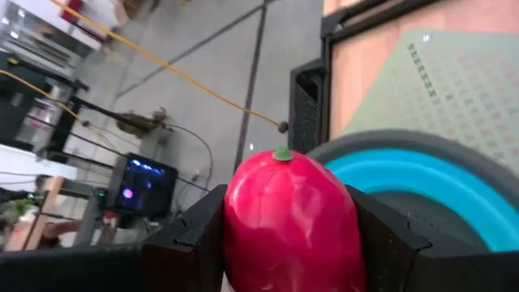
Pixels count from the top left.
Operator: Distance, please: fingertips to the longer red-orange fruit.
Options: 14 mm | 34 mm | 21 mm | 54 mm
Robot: 34 mm
